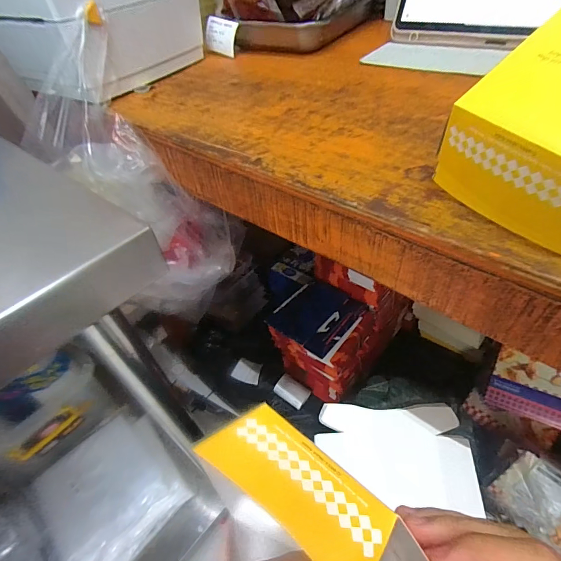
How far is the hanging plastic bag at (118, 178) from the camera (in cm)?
46.9
